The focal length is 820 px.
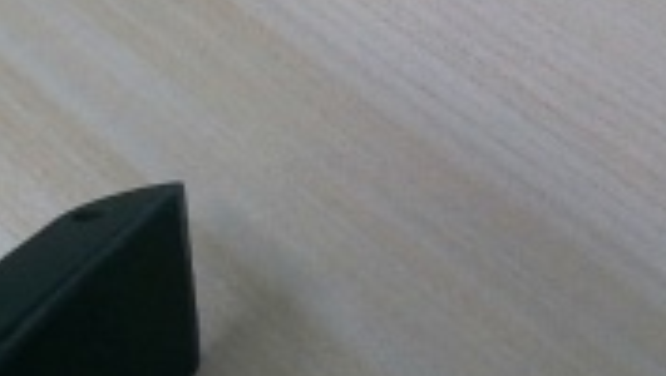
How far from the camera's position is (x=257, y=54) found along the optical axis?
0.123 meters

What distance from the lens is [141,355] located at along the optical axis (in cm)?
7.6

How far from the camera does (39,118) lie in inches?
4.90

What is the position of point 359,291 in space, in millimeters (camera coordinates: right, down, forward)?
(4, 13, 105)

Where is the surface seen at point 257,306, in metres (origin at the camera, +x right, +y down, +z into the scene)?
(-0.009, 0.015, 0.107)

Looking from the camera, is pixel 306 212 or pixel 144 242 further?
pixel 306 212

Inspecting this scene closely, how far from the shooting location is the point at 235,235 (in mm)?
112

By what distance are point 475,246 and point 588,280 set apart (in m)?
0.015

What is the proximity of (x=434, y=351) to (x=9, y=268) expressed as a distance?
0.049m

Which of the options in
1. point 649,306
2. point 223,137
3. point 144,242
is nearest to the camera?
point 144,242

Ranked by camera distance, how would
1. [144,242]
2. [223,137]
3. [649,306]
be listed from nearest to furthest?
[144,242], [649,306], [223,137]

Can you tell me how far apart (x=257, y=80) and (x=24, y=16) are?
0.039 meters

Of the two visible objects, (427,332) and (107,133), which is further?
(107,133)

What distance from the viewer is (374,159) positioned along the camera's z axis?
0.112 m

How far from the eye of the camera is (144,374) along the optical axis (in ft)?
0.252

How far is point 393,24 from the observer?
121mm

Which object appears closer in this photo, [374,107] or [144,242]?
[144,242]

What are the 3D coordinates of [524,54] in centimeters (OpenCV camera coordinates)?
(2.8, -1.9, 11.5)

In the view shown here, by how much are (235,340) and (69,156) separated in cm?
3.7

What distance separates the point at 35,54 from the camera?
129 millimetres

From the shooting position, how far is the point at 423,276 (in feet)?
0.342

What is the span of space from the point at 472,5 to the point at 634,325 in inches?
2.08

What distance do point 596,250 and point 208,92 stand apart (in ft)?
0.193
